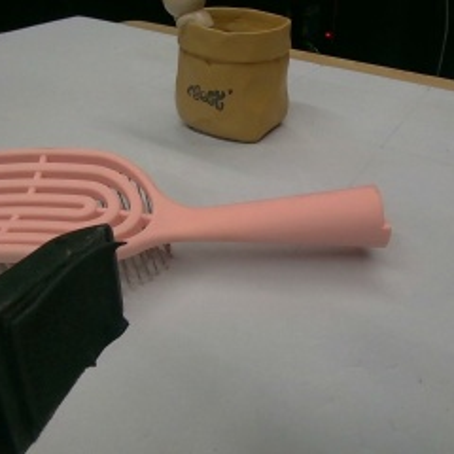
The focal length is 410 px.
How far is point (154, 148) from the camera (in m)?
0.29
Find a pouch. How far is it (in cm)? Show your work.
Position in the image: (231, 72)
Edge pixels: (178, 70), (286, 73)
Size in the image = √((286 - 178)² + (73 - 70)²) = 108 px
Actual size ≈ 7.6 cm
Depth = focal length × actual size / size in the image = 410 × 7.6 / 108 = 28.9 cm
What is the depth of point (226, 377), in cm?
15.5
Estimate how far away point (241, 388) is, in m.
0.15
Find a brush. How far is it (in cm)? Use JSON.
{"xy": [122, 212], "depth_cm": 18.6}
